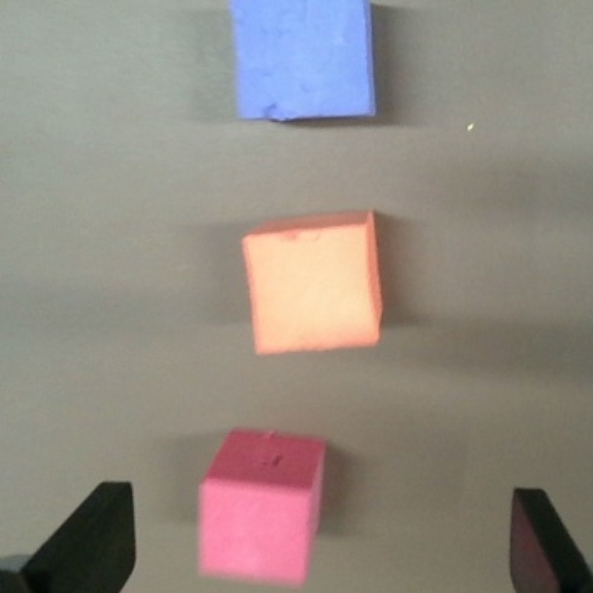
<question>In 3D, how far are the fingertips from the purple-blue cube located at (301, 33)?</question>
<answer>about 8.4 inches</answer>
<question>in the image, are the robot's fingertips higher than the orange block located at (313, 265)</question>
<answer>no</answer>
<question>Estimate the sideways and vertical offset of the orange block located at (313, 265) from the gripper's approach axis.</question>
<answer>0.6 inches to the left / 2.2 inches up</answer>
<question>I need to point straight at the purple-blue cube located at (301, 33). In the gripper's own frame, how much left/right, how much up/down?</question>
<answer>0.7 inches to the left / 6.4 inches up</answer>
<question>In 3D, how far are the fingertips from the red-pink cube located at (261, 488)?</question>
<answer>about 7.7 inches</answer>
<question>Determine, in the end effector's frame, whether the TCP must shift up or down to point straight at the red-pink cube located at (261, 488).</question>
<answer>down</answer>
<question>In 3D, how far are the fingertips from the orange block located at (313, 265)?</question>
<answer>about 6.5 inches</answer>
